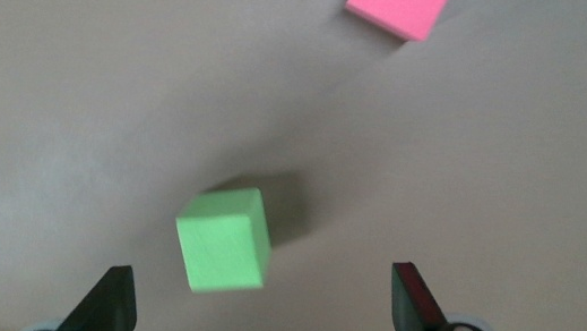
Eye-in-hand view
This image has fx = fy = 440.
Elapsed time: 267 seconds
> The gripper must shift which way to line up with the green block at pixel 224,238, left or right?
Left
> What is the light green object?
It is a block.
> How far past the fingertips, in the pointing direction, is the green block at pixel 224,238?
0.170 m
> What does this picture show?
A gripper's two dark fingertips reach into view above a plain grey surface with two brightly coloured objects on it.
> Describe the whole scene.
The camera looks down at a smooth grey surface where a light green block rests left of centre, casting a soft shadow. A bright pink object is partly cut off by the top edge. Dark gripper fingertips come in from the bottom left and bottom right.
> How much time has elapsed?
267 seconds have elapsed.
